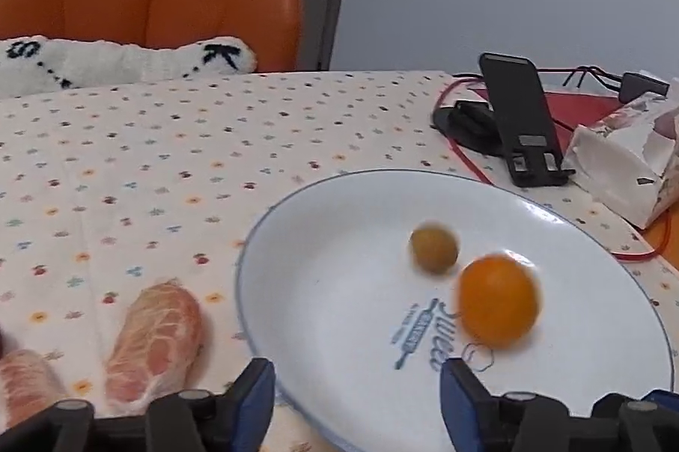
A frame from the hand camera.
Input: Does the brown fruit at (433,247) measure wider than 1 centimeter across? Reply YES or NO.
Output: YES.
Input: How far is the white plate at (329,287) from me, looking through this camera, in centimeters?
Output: 28
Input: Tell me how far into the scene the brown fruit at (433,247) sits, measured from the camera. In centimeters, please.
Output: 30
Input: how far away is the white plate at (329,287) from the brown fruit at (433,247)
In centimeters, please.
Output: 6
